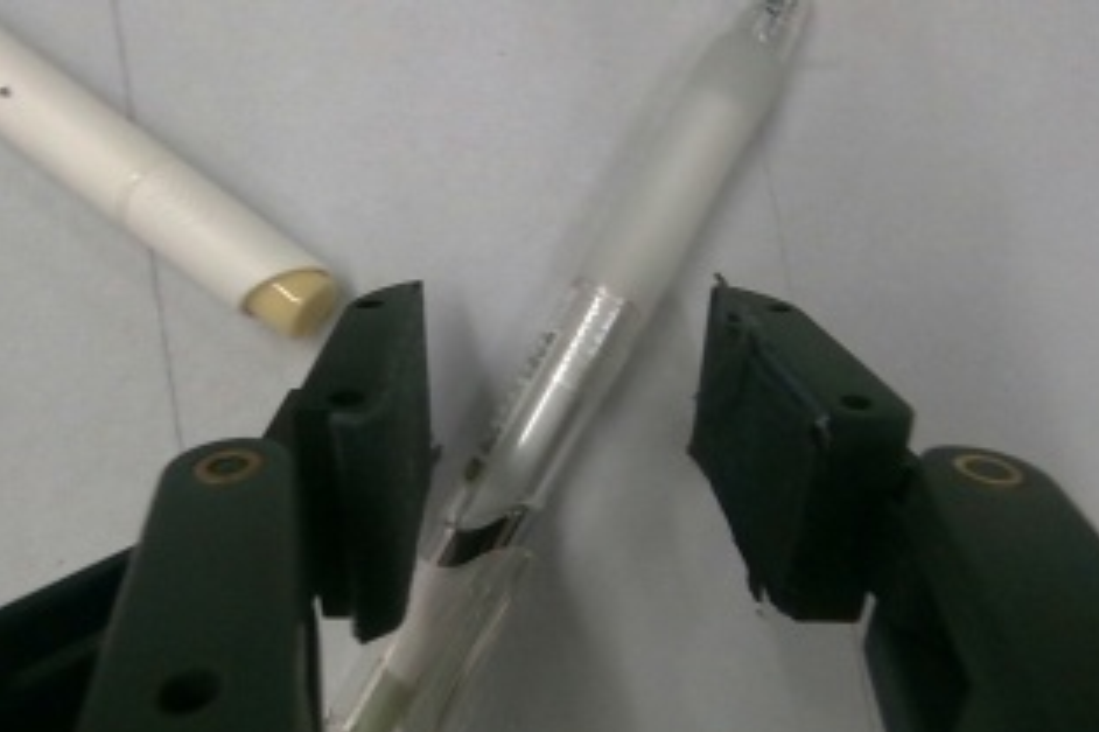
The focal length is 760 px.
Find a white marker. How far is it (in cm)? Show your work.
Location: (89, 159)
Endpoints: (64, 182), (113, 114)
Apparent size = √((113 - 64)² + (182 - 114)²) = 84 px
Real size ≈ 1.2 cm
Depth = focal length × real size / apparent size = 760 × 1.2 / 84 = 10.9 cm
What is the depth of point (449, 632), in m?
0.103
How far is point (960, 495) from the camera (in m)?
0.067
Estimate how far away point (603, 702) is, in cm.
10.7
